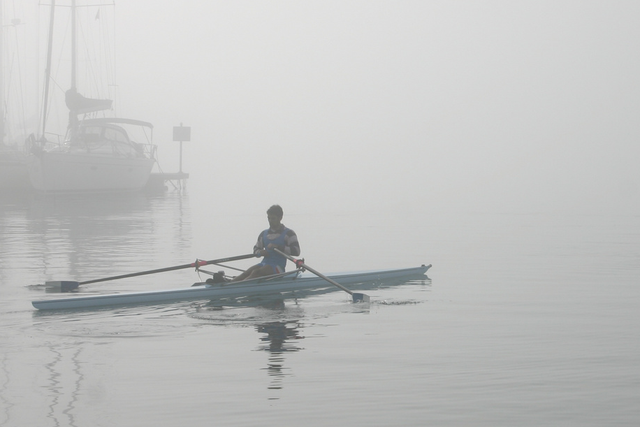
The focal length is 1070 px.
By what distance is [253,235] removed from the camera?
138 feet

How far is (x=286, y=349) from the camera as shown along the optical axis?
13234 mm

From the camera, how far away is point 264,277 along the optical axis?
58.4 ft

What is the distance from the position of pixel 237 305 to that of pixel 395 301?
9.78 ft

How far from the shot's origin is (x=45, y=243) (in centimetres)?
3245

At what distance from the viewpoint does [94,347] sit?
44.0 feet

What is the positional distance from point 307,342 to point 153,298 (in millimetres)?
3997

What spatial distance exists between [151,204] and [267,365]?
2231 inches

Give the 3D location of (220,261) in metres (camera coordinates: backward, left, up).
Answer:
(-18.13, 1.67, -0.81)

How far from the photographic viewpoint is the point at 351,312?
1704 cm

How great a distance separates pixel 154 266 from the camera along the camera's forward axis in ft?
82.1

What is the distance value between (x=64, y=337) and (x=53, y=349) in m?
0.86

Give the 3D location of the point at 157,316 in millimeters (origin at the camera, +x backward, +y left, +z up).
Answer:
(-15966, 2400, -1539)

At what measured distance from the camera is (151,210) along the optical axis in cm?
5935

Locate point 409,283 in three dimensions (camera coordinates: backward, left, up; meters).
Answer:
(-21.72, -1.82, -1.43)

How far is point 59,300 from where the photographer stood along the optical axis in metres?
16.3
